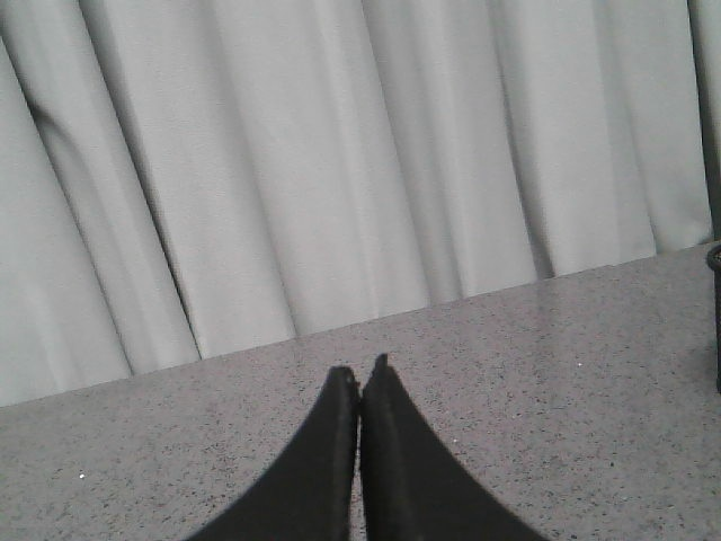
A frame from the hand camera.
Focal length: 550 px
Q1. Given the spot at pixel (568, 53) and the spot at pixel (667, 185), return the one farther from the camera.
Options: the spot at pixel (667, 185) | the spot at pixel (568, 53)
A1. the spot at pixel (667, 185)

Q2. the depth at the spot at pixel (616, 327)?
Options: 50.9 cm | 30.5 cm | 18.2 cm
A2. 50.9 cm

Q3. Which is closer to the camera if you compare the spot at pixel (489, 87) and the spot at pixel (610, 428)?
Options: the spot at pixel (610, 428) | the spot at pixel (489, 87)
A3. the spot at pixel (610, 428)

Q4. Depth of the spot at pixel (448, 174) from the viewer?
Options: 255.8 cm | 124.9 cm | 61.0 cm
A4. 61.0 cm

